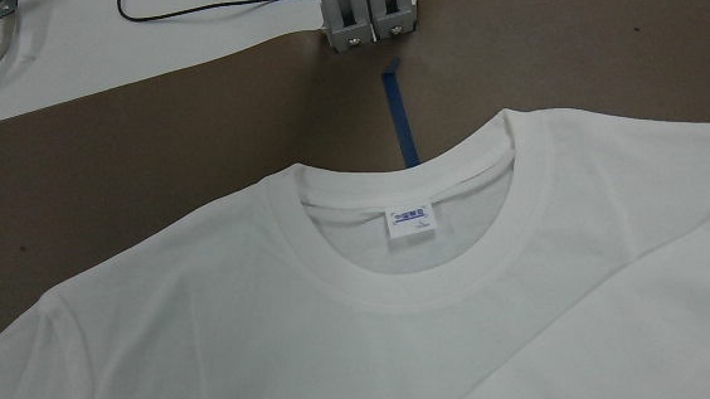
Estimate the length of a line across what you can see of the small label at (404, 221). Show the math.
True size ≈ 3.1 cm
Opposite edges: (388, 225), (433, 215)
Apparent size = √((433 − 388)² + (225 − 215)²) = 46 px
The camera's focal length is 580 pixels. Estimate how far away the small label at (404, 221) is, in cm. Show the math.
Distance = focal length × true size / apparent size = 580 × 3.1 / 46 = 39.1 cm
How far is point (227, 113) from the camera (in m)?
0.432
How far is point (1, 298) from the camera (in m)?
0.391
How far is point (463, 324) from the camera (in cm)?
35.4
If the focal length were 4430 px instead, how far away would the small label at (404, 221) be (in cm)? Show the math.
Distance = focal length × true size / apparent size = 4430 × 3.1 / 46 = 298.5 cm
